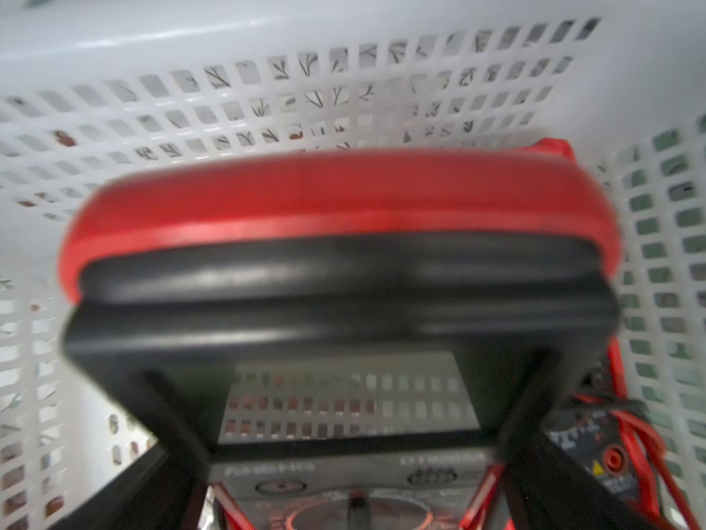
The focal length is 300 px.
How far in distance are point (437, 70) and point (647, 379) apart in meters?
0.15

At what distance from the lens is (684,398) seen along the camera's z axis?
122 mm

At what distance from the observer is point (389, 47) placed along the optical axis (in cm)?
10.1

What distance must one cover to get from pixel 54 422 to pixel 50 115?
15.7cm

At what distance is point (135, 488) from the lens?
0.07 meters

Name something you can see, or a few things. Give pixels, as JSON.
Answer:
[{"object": "red multimeter", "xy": [338, 206]}]

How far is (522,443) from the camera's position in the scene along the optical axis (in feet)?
0.22

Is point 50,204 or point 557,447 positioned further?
point 50,204

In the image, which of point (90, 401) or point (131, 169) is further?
point (90, 401)

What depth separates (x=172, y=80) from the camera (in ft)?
0.32

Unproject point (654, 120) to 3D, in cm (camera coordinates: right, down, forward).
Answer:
(11.9, -5.3, 11.4)

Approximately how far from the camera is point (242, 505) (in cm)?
8.0

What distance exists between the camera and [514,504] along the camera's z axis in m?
0.08

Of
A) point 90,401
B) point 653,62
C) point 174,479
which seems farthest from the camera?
point 90,401

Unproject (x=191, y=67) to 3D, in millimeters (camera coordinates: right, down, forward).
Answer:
(-51, -58, 94)

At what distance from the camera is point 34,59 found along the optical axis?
87 mm

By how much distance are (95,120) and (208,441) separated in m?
0.11

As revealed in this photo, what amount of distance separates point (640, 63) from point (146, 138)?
186 millimetres
